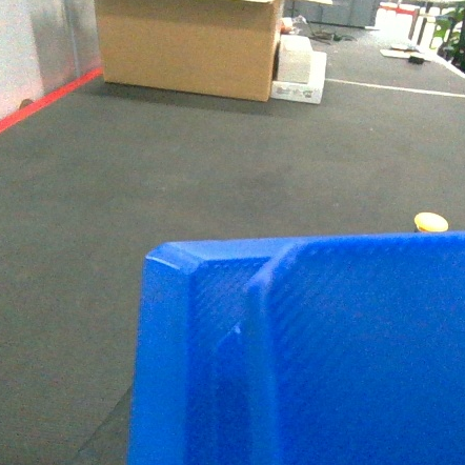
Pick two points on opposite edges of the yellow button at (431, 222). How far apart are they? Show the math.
True size ≈ 4.1 cm
Edge pixels: (415, 222), (447, 222)
Size in the image = 447 - 415 = 32 px
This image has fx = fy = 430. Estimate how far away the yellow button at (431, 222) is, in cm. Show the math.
Depth = focal length · true size / size in the image = 430 · 4.1 / 32 = 55.1 cm
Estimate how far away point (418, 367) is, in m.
0.063
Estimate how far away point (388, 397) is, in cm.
6.1
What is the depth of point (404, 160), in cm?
90.3
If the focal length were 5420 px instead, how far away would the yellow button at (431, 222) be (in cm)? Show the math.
Depth = focal length · true size / size in the image = 5420 · 4.1 / 32 = 694.4 cm
